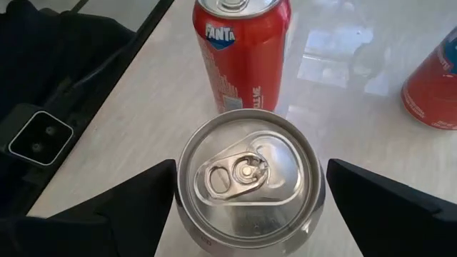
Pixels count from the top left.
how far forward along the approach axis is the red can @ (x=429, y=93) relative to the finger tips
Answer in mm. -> 96 millimeters.
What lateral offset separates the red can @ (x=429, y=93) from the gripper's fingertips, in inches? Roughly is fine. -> 6 inches right.
